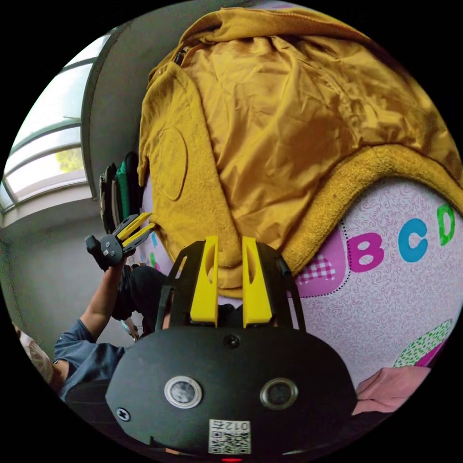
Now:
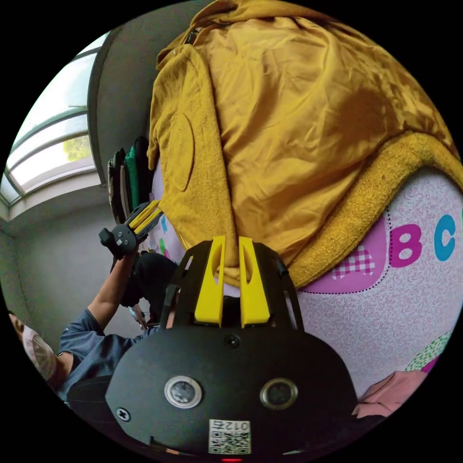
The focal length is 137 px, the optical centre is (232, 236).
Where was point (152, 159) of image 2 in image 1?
[142, 176]
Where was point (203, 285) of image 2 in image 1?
moved
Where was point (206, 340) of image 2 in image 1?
on the gripper
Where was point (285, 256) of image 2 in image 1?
hidden
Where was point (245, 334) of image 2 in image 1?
on the gripper
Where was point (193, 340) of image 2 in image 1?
on the gripper
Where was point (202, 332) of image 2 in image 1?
on the gripper
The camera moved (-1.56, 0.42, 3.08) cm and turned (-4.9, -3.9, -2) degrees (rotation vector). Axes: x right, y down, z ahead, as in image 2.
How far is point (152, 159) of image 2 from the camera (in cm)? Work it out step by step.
Match in image 1: (142, 176)
Lens distortion: too large to triangulate
Estimated depth ≈ 49.6 cm
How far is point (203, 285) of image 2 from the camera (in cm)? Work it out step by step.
Match in image 1: it moved, so can't triangulate
Estimated depth ≈ 7.3 cm
